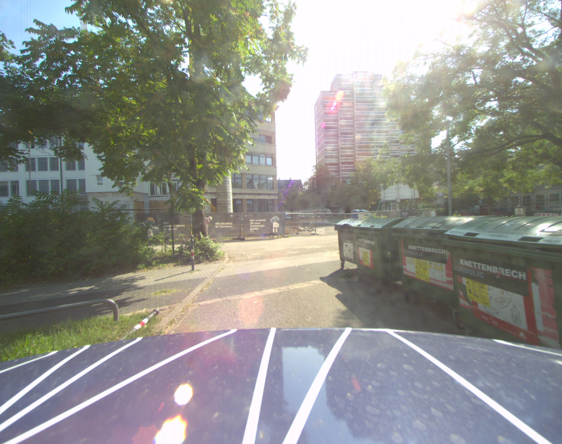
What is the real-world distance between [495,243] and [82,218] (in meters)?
8.83

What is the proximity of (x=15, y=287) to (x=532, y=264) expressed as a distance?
9.26 meters

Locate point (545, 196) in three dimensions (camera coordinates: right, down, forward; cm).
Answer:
(4400, -436, 3854)

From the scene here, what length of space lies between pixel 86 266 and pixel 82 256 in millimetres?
325

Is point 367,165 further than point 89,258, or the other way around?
point 367,165

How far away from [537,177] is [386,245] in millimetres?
20184

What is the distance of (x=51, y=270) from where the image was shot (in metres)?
5.37

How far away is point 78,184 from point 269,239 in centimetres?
4018

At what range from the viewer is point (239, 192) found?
35.7 meters

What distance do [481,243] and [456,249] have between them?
0.22 meters

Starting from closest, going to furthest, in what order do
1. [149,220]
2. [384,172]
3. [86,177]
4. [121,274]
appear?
[121,274], [384,172], [149,220], [86,177]

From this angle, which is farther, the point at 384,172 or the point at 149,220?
the point at 149,220

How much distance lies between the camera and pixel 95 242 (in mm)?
5960

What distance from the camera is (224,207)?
2152cm

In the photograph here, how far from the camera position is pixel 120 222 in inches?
276

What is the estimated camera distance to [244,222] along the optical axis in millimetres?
16374

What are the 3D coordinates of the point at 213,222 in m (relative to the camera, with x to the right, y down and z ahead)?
(-4.83, 0.04, 15.62)

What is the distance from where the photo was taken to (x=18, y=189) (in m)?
36.6

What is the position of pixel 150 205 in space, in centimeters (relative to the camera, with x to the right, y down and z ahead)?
(-2257, -294, 3767)

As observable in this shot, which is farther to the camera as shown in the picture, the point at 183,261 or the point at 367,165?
the point at 367,165

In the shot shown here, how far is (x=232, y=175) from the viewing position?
633cm

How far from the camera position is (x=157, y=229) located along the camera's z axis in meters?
14.6

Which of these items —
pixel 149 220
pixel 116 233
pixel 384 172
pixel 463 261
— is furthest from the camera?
pixel 149 220
